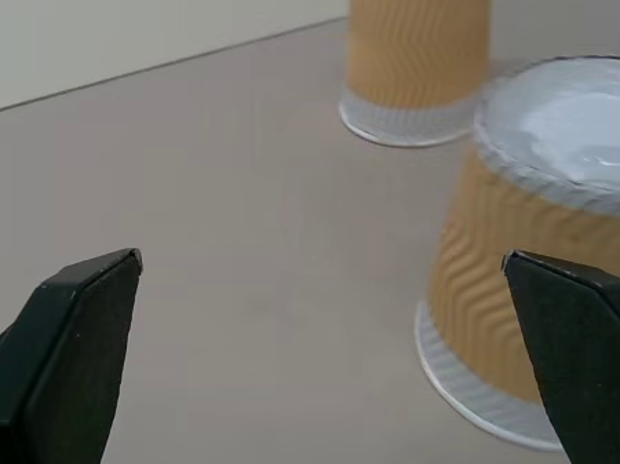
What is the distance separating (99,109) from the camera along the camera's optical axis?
303 millimetres

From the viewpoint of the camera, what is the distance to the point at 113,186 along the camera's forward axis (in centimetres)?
25.1

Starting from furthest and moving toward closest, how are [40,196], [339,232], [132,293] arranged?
[40,196] → [339,232] → [132,293]

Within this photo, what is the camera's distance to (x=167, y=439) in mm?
159

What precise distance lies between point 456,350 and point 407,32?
5.03 inches

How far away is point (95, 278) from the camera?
80 millimetres

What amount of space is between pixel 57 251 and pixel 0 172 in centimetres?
8.2

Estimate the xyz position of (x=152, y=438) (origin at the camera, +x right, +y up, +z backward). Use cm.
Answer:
(-4.8, -6.3, -16.0)

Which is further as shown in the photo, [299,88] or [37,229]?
[299,88]

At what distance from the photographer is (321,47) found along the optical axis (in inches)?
12.63

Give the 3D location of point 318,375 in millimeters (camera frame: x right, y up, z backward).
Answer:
(3, -46, -174)

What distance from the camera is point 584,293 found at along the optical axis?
8.1cm

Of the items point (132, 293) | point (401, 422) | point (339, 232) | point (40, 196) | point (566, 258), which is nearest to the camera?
point (132, 293)

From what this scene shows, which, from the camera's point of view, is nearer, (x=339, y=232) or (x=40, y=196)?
(x=339, y=232)

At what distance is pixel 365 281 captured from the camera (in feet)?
0.65

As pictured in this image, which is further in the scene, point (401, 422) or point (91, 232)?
point (91, 232)

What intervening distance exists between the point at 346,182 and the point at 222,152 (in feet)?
0.21

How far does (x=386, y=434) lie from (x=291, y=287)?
6.4 centimetres

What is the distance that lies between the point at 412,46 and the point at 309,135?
6.5cm

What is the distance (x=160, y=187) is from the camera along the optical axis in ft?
0.81

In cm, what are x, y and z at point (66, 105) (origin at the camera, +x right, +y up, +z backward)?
(-14.4, 7.5, -31.1)

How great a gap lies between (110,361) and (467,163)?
0.317ft

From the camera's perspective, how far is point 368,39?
22.8cm
